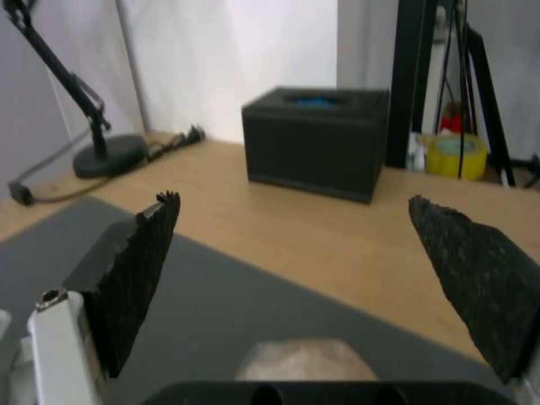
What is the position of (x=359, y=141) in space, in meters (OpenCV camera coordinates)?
(0.110, -0.057, 0.338)

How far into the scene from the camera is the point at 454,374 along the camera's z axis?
0.192 meters

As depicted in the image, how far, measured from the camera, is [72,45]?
0.733 meters

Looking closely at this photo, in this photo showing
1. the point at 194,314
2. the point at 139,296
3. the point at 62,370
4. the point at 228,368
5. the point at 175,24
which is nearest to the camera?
the point at 62,370

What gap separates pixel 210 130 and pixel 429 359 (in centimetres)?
54.4

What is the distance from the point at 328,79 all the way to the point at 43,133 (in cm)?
90.8

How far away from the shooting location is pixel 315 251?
0.302 metres

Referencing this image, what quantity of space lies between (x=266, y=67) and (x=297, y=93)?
0.109 metres

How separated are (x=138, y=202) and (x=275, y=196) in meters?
0.210

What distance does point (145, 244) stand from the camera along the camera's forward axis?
0.091m

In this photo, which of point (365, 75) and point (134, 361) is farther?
point (365, 75)

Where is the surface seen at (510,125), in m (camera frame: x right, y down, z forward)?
(1.868, -0.455, 2.111)

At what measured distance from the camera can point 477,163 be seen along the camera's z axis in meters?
0.580

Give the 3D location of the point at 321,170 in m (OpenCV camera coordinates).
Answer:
(0.071, -0.033, 0.378)

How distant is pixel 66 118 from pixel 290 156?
86.8 centimetres

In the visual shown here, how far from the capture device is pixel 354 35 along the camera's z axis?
462 mm

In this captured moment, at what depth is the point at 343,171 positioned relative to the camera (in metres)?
0.362

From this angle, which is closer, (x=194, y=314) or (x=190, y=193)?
(x=194, y=314)

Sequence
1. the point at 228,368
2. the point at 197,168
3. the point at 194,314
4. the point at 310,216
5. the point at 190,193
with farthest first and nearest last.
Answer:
the point at 197,168 > the point at 190,193 > the point at 310,216 > the point at 194,314 > the point at 228,368

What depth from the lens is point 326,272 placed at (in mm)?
277

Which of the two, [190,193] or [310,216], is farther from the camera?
[190,193]

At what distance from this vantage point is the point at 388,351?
20.9 centimetres

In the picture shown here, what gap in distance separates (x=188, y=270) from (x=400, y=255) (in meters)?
0.223
